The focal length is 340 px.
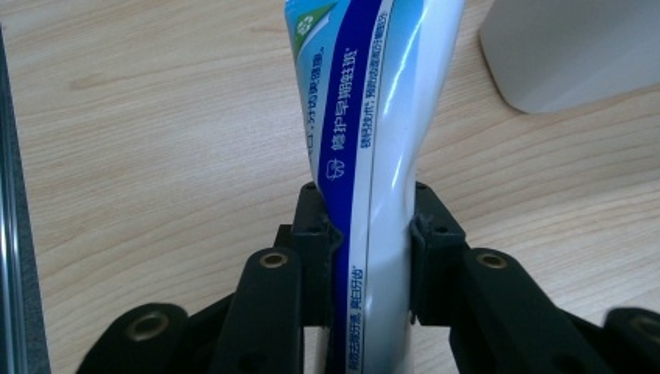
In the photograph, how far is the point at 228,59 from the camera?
208 mm

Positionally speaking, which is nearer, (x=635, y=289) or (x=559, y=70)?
(x=559, y=70)

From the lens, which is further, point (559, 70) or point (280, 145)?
point (280, 145)

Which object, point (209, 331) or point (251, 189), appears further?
point (251, 189)

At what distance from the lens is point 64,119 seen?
204 millimetres

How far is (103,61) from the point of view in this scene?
21.0 cm

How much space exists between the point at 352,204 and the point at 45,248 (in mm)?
202

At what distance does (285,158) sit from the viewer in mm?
196

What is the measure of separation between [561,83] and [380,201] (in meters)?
0.14

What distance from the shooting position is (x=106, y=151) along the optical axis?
0.656 ft

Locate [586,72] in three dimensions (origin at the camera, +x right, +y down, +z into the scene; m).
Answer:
(0.113, -0.051, 0.148)

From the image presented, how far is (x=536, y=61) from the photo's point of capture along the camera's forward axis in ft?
0.53

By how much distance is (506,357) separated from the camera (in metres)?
0.05

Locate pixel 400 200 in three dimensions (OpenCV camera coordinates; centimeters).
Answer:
(1.7, 0.3, 8.2)

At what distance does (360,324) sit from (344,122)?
49mm

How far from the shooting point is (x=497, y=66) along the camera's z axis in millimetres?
190

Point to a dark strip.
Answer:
(13,234)

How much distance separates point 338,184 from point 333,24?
4.1 centimetres
